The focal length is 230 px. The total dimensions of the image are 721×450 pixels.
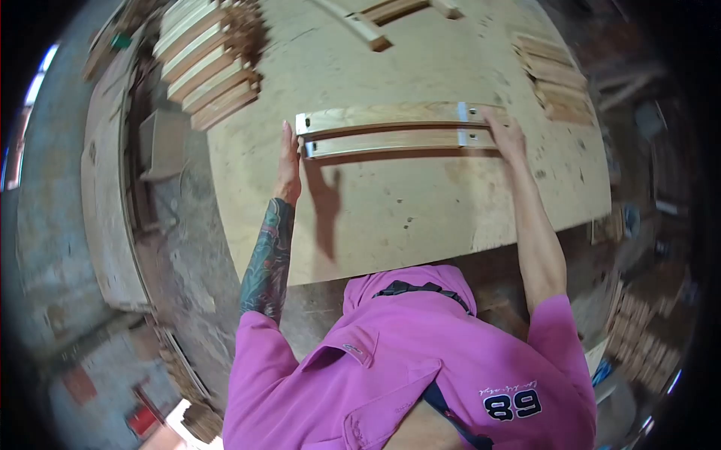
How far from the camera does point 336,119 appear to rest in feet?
1.350

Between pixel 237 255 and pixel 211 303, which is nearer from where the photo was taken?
pixel 237 255

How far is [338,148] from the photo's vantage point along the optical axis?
1.494 ft

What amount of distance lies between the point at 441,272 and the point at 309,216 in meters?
0.342

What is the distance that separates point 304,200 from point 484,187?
42.9 centimetres

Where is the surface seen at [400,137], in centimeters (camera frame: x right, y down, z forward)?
(9.6, -20.7, 44.1)

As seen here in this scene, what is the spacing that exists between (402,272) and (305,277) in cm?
23.9

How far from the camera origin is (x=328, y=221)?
1.751ft

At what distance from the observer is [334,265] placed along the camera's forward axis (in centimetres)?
55.2

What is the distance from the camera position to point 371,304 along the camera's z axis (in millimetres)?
409

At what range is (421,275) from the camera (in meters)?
0.513

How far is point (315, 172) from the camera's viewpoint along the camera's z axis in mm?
514

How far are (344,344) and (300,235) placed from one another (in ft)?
1.128

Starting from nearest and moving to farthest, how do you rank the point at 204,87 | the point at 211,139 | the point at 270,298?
the point at 270,298 < the point at 204,87 < the point at 211,139

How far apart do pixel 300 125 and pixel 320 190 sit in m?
0.159

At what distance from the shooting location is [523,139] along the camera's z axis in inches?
12.74

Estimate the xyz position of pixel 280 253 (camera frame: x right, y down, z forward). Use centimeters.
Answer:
(-12.3, 2.7, 37.2)

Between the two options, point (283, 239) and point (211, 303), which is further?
point (211, 303)

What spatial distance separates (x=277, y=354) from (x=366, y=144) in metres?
0.412

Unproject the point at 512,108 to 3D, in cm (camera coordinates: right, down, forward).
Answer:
(40.4, -32.9, 41.7)

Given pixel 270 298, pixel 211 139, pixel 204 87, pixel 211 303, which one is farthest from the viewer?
pixel 211 303

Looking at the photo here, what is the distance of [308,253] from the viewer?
21.80 inches
